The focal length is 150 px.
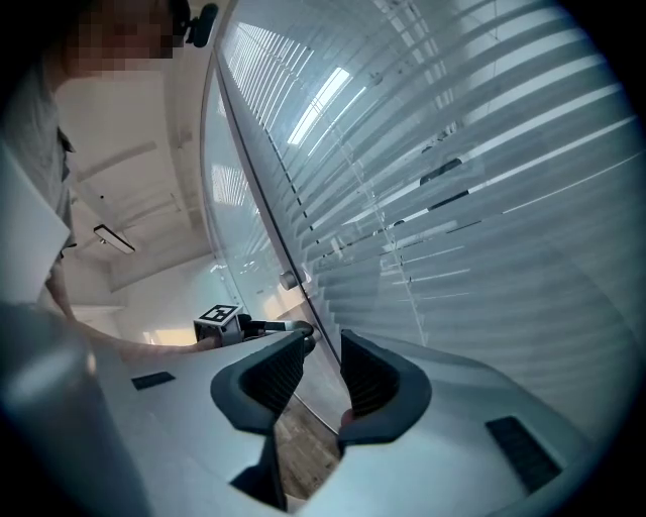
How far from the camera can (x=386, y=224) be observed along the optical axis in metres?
0.14

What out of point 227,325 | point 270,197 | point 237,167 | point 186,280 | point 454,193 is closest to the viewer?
point 454,193

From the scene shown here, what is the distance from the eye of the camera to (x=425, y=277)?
12.4 centimetres

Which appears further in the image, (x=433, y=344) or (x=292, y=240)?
(x=292, y=240)

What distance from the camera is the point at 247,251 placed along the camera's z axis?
20.36 inches

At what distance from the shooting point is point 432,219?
10.6cm

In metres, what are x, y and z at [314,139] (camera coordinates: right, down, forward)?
(-0.008, -0.146, 0.162)

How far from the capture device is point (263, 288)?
0.51 metres

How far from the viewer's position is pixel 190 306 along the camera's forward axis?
2630mm

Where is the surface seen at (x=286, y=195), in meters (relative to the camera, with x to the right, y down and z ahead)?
(-0.058, -0.104, 0.240)

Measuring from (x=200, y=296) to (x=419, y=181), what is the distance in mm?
4028

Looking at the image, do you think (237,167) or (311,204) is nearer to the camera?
(311,204)

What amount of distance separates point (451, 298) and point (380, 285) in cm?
7.5

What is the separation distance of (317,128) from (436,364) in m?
0.32

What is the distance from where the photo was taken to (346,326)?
232 millimetres

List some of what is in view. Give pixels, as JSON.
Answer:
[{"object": "blinds", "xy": [485, 150]}]

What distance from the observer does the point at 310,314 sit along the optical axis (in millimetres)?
262

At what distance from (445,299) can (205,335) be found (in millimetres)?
329
